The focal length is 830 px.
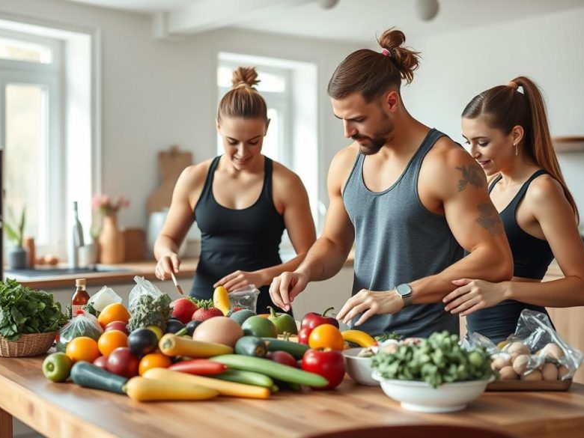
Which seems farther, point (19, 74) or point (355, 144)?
point (19, 74)

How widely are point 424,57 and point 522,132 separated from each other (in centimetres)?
397

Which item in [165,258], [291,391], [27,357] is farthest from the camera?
[165,258]

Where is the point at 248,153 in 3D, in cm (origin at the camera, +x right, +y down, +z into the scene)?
(-15, -23, 291)

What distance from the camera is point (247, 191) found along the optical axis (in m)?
3.05

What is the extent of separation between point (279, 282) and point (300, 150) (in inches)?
168

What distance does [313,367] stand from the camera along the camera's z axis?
65.7 inches

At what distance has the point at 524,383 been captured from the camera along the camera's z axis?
1657 mm

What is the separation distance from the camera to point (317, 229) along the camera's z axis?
6.53 m

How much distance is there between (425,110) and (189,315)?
449 cm

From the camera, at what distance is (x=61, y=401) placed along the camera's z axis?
1.62 m

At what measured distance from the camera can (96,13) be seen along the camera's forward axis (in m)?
5.05

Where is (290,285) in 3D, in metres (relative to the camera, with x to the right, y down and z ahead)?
(-0.01, 0.18, 2.26)

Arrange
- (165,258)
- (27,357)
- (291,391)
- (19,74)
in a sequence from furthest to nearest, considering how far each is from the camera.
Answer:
(19,74)
(165,258)
(27,357)
(291,391)

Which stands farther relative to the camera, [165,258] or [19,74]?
[19,74]

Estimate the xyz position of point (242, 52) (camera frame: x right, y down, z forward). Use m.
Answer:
(-0.35, -1.17, 5.82)

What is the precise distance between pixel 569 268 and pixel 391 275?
484 millimetres

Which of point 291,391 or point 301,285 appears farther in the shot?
point 301,285

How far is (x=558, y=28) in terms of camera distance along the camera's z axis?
541 cm

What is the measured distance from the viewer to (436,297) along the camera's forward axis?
204 centimetres

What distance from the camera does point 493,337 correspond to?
95.3 inches

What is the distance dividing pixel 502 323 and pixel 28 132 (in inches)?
143

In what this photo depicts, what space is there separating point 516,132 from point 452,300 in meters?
0.66
